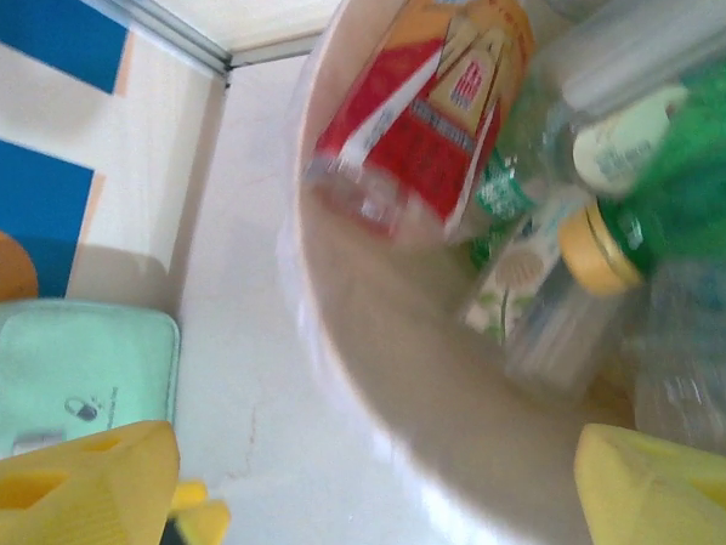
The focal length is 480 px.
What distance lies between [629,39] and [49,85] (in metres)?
0.68

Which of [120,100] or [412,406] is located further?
[120,100]

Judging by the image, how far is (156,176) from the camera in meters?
0.73

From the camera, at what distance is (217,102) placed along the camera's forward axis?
779mm

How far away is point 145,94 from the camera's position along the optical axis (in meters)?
0.70

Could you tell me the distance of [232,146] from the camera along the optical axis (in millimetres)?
706

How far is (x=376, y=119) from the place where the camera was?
0.524ft

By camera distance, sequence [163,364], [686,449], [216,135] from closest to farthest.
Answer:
[686,449] < [163,364] < [216,135]

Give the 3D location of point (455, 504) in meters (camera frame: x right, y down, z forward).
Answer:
(0.027, 0.066, 0.135)

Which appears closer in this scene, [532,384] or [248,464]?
[532,384]

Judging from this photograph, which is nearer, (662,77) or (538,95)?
(662,77)

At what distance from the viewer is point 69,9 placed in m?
0.61

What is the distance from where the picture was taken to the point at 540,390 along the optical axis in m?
0.20

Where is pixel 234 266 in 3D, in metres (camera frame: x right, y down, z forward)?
(-0.175, -0.008, 0.657)

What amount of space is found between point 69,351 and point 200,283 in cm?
18.7

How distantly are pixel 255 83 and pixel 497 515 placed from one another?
69.4cm

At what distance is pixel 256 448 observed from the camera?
577 mm

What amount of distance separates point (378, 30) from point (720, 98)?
127mm

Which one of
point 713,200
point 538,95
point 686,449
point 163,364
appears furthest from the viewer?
point 163,364

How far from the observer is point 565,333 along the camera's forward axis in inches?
7.54

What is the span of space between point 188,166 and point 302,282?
2.222ft

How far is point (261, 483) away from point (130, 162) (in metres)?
0.49

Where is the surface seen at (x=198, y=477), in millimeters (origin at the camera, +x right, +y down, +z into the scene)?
(-217, 271, 627)
